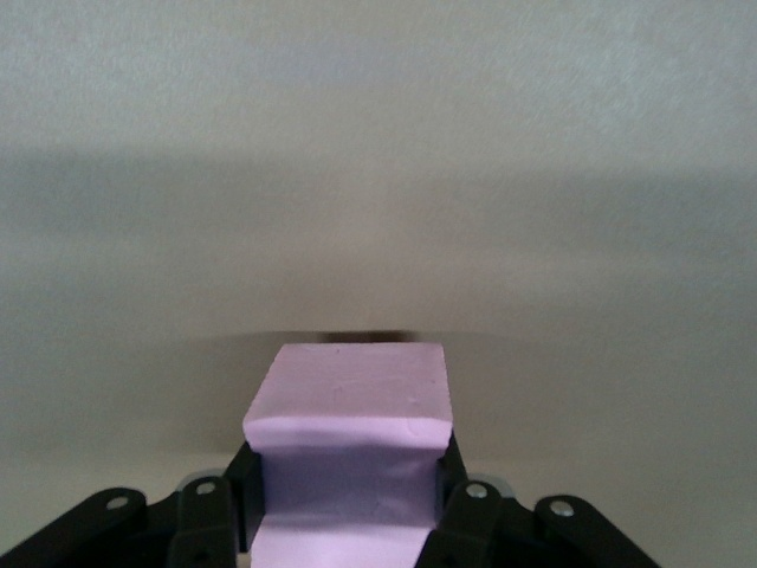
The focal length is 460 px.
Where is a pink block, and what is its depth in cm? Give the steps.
Pixel: (348, 420)
Endpoints: (261, 455), (441, 455)
Apparent size = 441 - 261 = 180 px
Actual size ≈ 5.4 cm
Distance from the camera = focal length × actual size / apparent size = 460 × 5.4 / 180 = 13.8 cm
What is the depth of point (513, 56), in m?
0.167
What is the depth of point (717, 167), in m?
0.180
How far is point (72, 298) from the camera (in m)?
0.199
